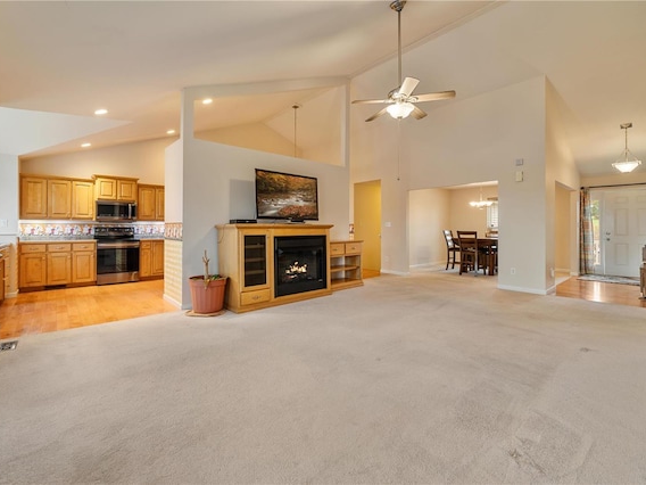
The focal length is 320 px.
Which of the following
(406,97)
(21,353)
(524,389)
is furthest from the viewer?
(406,97)

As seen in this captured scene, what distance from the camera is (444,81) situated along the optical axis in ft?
19.5

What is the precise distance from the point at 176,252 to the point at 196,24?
2.92 metres

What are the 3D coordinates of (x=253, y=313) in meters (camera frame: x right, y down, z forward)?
(-0.93, 0.93, 4.11)

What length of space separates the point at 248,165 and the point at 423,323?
3456mm

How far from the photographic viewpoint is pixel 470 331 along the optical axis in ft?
11.3

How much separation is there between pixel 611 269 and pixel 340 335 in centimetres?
808

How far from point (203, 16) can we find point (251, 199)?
269 cm

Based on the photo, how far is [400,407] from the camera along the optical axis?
6.41 ft

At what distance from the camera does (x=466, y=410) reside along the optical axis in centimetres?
194

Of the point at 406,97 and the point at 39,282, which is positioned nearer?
the point at 406,97

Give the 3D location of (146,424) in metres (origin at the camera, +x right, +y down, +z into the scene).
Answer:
(-0.99, 1.02, 1.73)

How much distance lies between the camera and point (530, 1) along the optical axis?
13.2 feet

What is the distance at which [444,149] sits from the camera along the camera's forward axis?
6915mm

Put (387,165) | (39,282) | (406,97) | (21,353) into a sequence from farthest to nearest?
(387,165) → (39,282) → (406,97) → (21,353)

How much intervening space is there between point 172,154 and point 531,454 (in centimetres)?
512

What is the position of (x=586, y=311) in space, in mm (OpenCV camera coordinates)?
(3526, 924, 4402)

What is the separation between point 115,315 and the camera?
3.96 metres

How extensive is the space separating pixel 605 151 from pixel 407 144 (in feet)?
13.0

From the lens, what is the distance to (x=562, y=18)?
4.16 meters

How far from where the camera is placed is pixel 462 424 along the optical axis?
1.80 m

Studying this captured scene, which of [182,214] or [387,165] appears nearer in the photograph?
[182,214]

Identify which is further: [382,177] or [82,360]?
[382,177]
